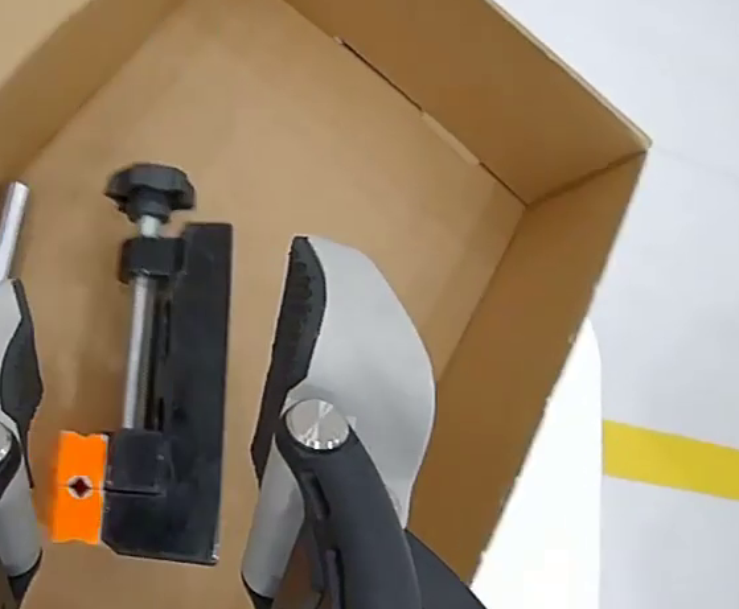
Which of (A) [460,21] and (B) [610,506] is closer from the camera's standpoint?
(A) [460,21]

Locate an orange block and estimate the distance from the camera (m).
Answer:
(78, 489), 0.167 m

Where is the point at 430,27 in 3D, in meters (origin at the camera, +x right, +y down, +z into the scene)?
(0.026, -0.122, 0.295)

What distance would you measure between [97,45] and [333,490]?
0.658 feet

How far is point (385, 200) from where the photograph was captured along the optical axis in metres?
0.310

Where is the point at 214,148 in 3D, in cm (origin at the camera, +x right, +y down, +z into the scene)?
(-6.7, -6.6, 26.9)

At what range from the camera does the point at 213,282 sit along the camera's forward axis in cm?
19.5

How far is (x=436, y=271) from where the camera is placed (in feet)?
1.039

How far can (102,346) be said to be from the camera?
0.742 feet

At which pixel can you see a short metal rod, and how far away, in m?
(8, 231), 0.205 m

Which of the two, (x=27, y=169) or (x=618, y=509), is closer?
(x=27, y=169)

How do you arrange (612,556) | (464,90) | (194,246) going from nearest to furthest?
(194,246)
(464,90)
(612,556)

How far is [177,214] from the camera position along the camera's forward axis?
0.830 ft

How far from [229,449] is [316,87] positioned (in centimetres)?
17.2

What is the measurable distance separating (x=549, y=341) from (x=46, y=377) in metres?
0.192

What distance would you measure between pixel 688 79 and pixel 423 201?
58.27 inches

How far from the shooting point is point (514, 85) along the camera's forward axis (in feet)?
1.000

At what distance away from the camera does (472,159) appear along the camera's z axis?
0.342 m

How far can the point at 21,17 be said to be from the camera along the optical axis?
17.5cm
